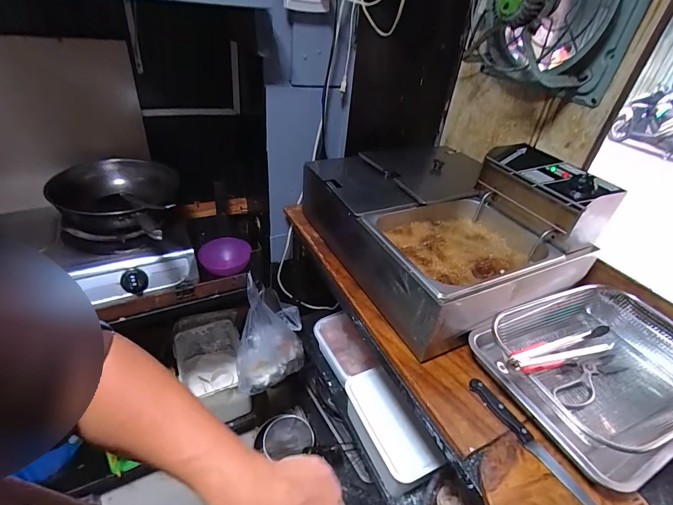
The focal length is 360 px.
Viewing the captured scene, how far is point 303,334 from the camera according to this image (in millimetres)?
1259

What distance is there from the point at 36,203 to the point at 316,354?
0.925 metres

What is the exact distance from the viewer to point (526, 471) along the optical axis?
523 millimetres

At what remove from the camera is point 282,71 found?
85.3 centimetres

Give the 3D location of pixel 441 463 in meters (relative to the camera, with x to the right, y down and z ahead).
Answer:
(0.224, 0.452, 0.775)

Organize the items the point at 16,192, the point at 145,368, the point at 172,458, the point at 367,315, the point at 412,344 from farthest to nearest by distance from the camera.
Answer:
the point at 16,192 > the point at 367,315 > the point at 412,344 > the point at 145,368 > the point at 172,458

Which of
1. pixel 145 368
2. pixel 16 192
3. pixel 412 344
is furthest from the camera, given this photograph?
pixel 16 192

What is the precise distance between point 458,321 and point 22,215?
3.617 ft

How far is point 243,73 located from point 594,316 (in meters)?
0.994

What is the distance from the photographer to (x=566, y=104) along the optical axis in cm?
82.9

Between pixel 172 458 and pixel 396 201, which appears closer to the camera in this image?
pixel 172 458

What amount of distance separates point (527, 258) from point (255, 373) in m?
0.791

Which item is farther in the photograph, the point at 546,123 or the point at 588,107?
the point at 546,123

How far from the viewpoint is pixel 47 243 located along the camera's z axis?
0.975m

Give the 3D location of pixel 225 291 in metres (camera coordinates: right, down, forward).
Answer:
(-0.289, 0.101, 0.945)

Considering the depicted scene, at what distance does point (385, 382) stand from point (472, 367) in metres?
0.320

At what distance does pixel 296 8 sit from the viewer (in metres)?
0.764

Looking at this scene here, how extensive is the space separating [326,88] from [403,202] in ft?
1.278

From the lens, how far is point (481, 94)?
40.59 inches

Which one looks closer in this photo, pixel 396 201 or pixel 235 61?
pixel 396 201

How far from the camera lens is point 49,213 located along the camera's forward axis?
0.980 m

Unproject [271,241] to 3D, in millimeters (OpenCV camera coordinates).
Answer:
(-208, -35, 1158)

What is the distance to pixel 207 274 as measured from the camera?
991mm
